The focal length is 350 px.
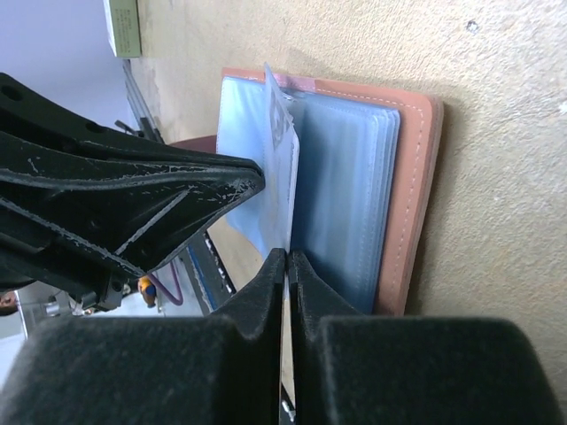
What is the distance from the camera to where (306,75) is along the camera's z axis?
0.457ft

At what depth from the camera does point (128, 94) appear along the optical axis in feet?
2.193

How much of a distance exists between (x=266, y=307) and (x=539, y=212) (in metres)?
0.063

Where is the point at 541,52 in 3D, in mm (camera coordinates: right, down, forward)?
(49, -32, 67)

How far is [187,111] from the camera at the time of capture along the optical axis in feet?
1.041

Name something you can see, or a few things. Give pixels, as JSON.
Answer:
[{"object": "clear sleeve", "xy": [282, 168]}]

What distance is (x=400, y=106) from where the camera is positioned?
9.3cm

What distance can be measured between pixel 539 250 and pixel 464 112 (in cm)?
3.5

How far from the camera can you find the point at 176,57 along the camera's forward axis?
316 millimetres

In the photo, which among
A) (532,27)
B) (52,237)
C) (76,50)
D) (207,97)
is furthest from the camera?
(76,50)

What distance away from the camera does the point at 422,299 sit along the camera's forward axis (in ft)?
0.349

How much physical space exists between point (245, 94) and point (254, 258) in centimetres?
10.9

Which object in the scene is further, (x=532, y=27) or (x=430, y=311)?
(x=430, y=311)

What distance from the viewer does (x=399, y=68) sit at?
9.8 centimetres

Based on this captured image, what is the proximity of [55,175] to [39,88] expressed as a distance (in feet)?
2.074

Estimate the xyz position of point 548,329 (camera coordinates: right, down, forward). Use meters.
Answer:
(0.057, 0.025, 0.075)

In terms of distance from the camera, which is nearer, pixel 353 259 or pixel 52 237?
pixel 353 259

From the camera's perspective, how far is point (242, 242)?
0.249 metres
